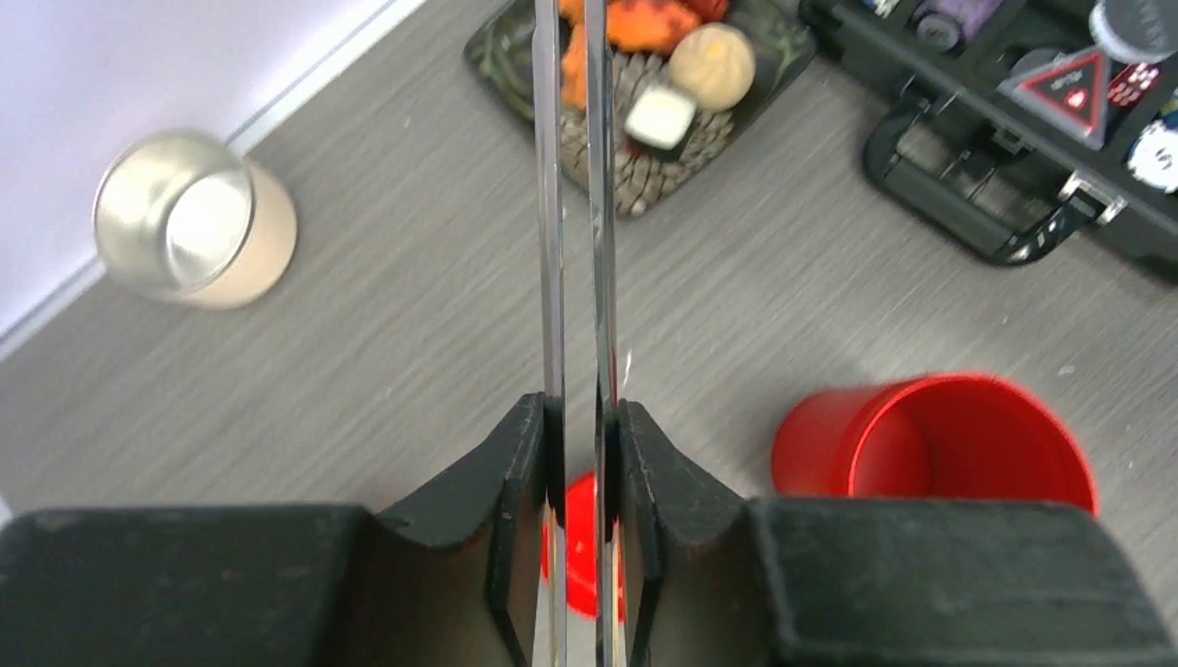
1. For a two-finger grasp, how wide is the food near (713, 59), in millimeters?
The food near (713, 59): about 56mm.
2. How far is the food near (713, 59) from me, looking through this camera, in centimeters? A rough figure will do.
Roughly 41cm.
